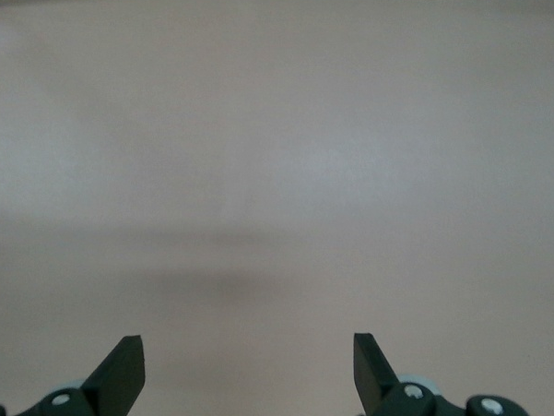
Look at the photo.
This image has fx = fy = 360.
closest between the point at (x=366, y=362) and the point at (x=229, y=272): point at (x=366, y=362)
